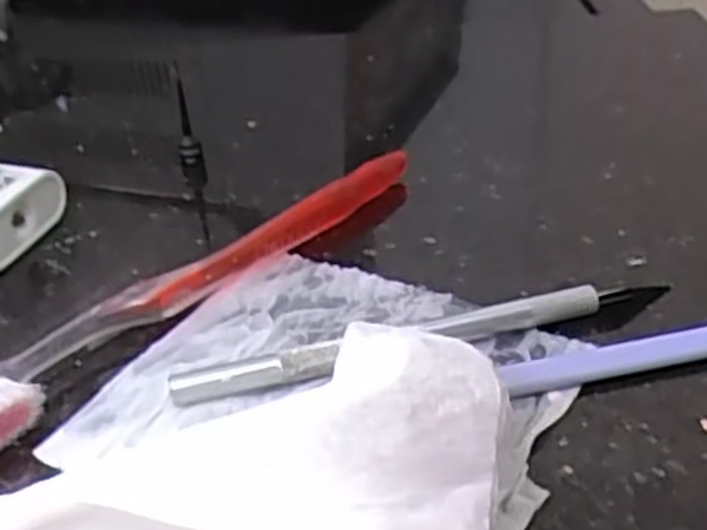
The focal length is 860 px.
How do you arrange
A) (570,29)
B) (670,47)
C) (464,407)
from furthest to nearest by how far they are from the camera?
1. (570,29)
2. (670,47)
3. (464,407)

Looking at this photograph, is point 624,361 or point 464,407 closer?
point 464,407

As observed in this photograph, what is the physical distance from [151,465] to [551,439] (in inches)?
3.62

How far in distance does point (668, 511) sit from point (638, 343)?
50 millimetres

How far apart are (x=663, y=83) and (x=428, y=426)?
250mm

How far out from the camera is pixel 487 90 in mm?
933

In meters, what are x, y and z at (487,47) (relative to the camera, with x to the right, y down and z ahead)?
(0.134, -0.218, 0.871)

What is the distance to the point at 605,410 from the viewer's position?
20.9 centimetres

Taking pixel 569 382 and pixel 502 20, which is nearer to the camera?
pixel 569 382

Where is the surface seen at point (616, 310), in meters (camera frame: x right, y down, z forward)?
(0.073, 0.013, 0.244)

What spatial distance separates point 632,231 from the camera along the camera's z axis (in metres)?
0.27

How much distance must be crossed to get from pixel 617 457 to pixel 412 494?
0.182ft

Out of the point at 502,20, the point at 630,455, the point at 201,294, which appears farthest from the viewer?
the point at 502,20

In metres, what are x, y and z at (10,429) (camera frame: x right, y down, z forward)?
(-0.085, 0.041, 0.210)

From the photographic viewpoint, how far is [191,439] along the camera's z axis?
170 millimetres

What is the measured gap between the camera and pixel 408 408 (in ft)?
0.56

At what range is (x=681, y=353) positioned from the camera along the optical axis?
0.719 feet

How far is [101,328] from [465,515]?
121 mm

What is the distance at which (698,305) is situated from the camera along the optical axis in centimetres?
24.3

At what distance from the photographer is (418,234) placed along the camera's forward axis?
28.1 centimetres

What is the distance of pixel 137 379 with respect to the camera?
225 millimetres

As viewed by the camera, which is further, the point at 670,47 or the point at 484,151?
the point at 484,151

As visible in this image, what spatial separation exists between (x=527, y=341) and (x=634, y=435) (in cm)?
3.9
